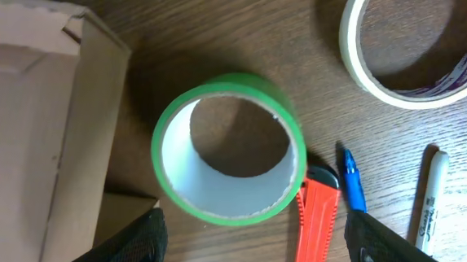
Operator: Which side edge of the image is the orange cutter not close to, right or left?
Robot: left
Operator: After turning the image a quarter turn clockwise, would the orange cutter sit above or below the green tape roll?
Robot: below
